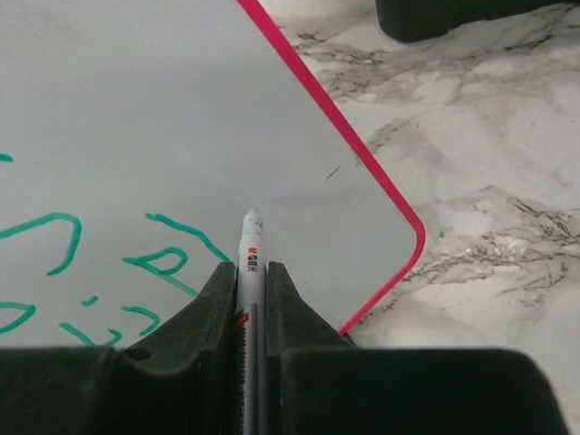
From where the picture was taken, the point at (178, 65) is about 153 mm away.
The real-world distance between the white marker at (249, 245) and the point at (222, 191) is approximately 45 mm.
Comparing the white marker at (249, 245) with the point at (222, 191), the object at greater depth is the point at (222, 191).
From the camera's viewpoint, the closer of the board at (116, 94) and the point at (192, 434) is the point at (192, 434).
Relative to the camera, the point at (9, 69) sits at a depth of 131 mm.
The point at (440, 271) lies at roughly 291 mm from the camera.
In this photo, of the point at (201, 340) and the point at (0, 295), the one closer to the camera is the point at (201, 340).
